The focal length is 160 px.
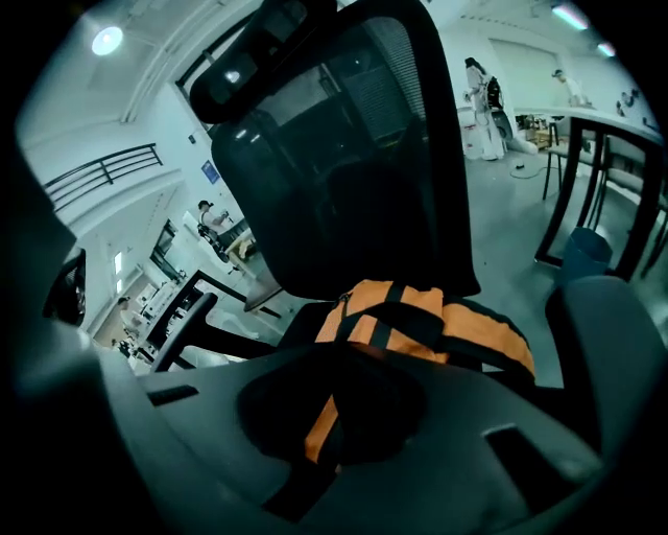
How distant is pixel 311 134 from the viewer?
0.685 ft

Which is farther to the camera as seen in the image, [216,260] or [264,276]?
[216,260]

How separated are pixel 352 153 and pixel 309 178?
8.4 centimetres

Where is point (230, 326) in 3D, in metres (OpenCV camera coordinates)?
(-0.782, 0.472, 0.998)

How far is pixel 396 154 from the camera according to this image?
182mm

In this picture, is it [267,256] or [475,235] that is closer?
[267,256]

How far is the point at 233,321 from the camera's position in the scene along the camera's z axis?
1017 millimetres

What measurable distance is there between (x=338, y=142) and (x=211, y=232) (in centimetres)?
326.0

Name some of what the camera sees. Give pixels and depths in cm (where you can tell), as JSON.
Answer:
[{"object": "backrest", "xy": [334, 177], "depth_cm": 23.3}, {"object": "bag", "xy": [418, 319]}]

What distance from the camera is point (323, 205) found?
0.871 ft

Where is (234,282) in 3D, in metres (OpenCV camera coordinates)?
(-1.932, 0.374, 2.698)

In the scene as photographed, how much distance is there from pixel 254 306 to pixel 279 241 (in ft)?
1.83

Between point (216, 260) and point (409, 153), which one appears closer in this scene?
point (409, 153)

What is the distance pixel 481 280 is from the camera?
653 millimetres

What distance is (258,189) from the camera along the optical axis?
0.30 m

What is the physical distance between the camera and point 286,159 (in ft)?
0.81

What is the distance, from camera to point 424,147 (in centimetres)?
16.2

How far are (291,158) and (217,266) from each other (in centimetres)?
412.2
